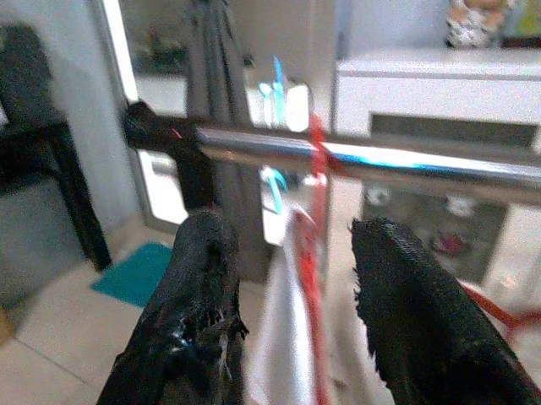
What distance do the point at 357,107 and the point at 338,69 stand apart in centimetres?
7.1

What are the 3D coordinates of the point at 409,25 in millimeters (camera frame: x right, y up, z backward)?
(340, 424, -836)

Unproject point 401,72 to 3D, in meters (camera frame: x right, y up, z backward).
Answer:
(0.205, 0.197, -0.535)

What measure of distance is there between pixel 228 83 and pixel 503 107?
0.680 meters

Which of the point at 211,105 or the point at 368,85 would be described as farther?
the point at 211,105

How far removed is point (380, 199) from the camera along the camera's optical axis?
0.742 m

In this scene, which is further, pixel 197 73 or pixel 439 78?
pixel 197 73

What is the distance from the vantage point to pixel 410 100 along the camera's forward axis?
54.4cm

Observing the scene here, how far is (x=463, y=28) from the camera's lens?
28.36 inches

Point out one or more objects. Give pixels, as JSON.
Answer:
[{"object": "red hook", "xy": [318, 148]}]

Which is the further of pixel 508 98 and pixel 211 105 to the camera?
pixel 211 105

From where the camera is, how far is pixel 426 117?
0.548 metres

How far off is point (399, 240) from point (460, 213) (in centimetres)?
72.1

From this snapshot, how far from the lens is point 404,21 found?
2.745 ft

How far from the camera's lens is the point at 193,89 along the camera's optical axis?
947 mm

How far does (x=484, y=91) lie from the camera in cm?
49.6

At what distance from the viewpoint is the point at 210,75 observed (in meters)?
0.949

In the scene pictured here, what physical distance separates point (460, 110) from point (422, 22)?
1.347ft
